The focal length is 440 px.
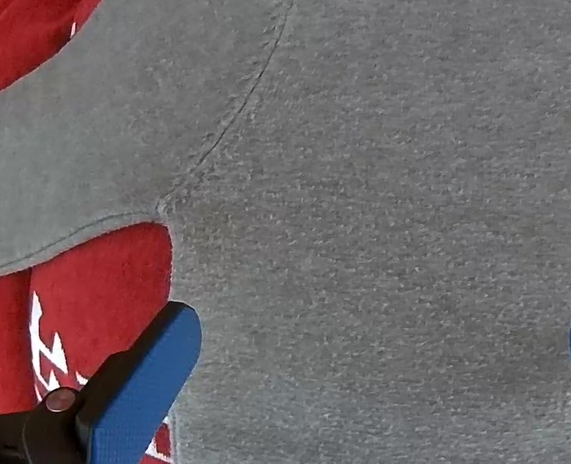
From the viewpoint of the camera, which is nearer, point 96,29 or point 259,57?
point 259,57

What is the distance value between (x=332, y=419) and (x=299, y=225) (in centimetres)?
8.2

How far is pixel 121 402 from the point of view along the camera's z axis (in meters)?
0.08

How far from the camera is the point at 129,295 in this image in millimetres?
213

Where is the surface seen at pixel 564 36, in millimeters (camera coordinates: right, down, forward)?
(118, -83, 147)

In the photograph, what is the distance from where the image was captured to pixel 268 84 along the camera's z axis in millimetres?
185

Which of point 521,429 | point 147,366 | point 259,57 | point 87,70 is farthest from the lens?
point 87,70

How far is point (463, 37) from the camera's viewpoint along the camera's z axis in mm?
160

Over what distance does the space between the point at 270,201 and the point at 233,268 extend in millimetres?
33

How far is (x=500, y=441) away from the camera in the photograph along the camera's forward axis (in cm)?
15.0

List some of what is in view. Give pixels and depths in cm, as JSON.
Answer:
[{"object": "small grey knit sweater", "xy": [415, 148], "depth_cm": 16.6}]

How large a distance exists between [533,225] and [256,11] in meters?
0.15

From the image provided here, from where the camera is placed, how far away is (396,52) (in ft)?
0.55

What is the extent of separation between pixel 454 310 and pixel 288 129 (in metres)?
0.10

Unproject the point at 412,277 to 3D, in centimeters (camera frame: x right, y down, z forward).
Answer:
(4.8, 1.8, 16.4)

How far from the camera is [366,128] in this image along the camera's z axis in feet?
0.56

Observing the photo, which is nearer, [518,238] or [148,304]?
[518,238]

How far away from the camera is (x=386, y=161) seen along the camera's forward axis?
169 mm
